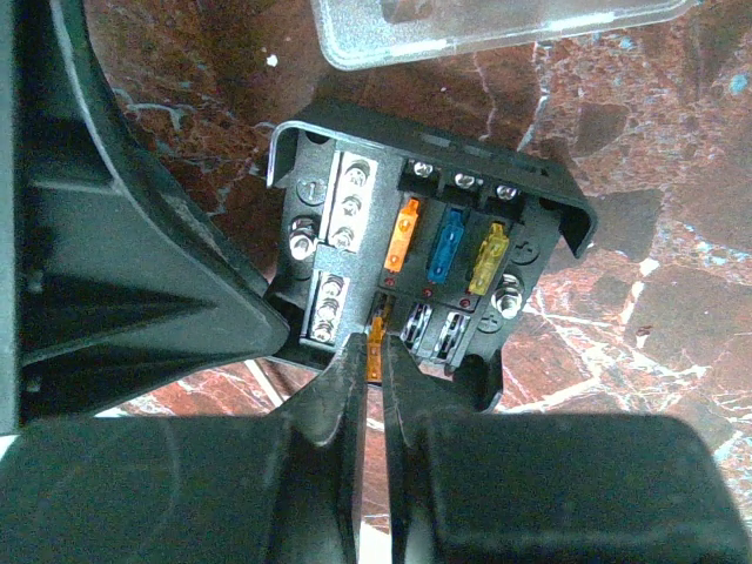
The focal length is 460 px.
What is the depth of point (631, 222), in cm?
14.9
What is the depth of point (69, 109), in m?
0.081
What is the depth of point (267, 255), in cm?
17.8
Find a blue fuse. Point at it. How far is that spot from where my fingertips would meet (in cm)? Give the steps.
Where the fingertips would meet: pixel (361, 341), depth: about 14.9 cm
Blue fuse: pixel (452, 229), depth: about 12.8 cm
Ahead = object depth - fingertip depth = 12.8 - 14.9 = -2.1 cm
Right of the fingertips: about 2.6 cm
Down from the fingertips: about -3.3 cm
Total distance = sqrt(ahead^2 + right^2 + down^2) = sqrt((-2.1)^2 + 2.6^2 + (-3.3)^2) = 4.7 cm
